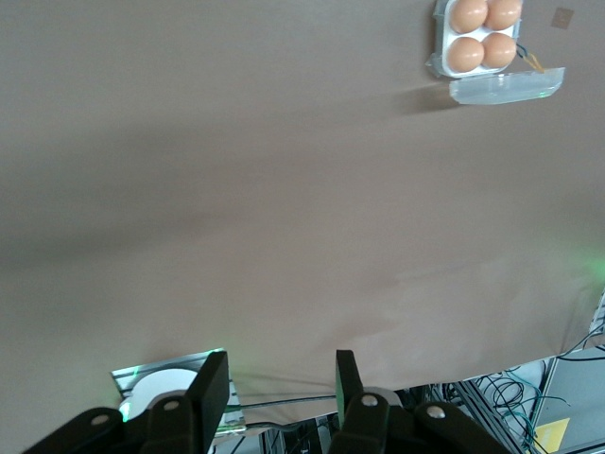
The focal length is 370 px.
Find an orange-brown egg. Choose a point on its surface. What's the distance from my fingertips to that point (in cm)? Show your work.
Where the fingertips would meet: pixel (282, 369), depth ~ 16.4 cm
Orange-brown egg: pixel (501, 46), depth ~ 45.8 cm
Ahead = object depth - fingertip depth = 45.8 - 16.4 = 29.4 cm
Right of the fingertips ~ 25.8 cm
Down from the fingertips ~ -29.5 cm
Total distance = sqrt(ahead**2 + right**2 + down**2) = sqrt(29.4**2 + 25.8**2 + (-29.5)**2) = 49.0 cm
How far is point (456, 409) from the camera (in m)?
0.109
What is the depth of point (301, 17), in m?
0.444
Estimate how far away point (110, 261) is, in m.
0.538
